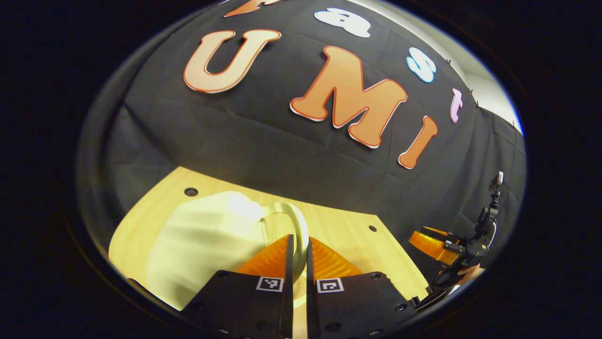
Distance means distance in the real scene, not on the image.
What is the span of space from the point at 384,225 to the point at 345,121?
0.72 m

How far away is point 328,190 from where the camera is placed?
0.66 meters

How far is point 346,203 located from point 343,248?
285 mm

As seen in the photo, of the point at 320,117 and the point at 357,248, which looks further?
the point at 357,248

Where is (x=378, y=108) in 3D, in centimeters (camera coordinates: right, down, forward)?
(27.9, -26.3, 44.6)

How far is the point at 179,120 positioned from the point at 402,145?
920 millimetres

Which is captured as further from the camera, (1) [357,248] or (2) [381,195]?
(2) [381,195]

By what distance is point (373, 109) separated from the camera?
45.0 cm

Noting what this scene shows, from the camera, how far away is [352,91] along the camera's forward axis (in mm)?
407

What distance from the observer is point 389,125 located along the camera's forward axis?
19.30 inches

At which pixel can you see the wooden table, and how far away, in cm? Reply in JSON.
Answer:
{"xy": [347, 236], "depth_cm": 58.0}

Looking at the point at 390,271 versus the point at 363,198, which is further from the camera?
the point at 363,198

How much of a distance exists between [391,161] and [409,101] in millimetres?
325

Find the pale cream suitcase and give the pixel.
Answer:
[207, 245]

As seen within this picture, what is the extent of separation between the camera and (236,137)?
0.47 meters

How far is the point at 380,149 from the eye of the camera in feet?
1.81

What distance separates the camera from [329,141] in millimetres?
514

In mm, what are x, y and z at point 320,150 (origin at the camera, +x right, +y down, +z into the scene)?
(72, -88, 533)

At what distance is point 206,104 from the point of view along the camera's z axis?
38.3 cm
